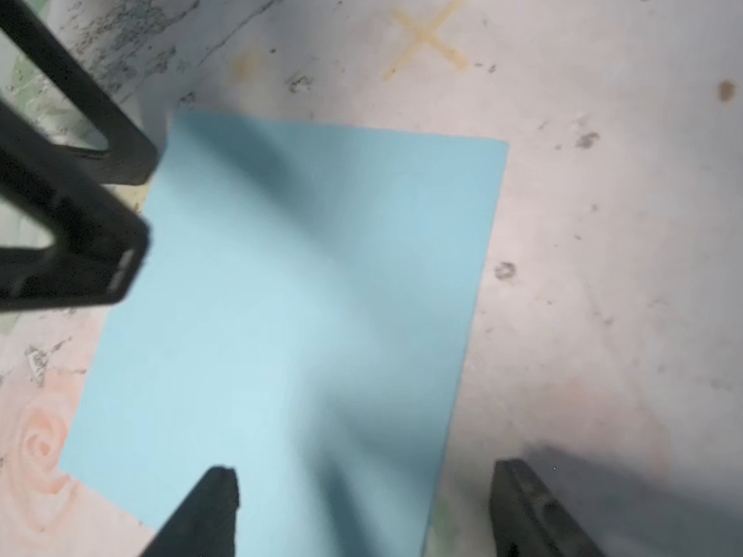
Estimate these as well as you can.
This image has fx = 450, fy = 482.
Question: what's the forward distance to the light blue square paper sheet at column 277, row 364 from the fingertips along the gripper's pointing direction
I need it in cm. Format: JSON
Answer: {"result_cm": 3.4}

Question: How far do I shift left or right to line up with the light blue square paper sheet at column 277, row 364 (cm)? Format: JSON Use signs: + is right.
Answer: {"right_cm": -2.2}

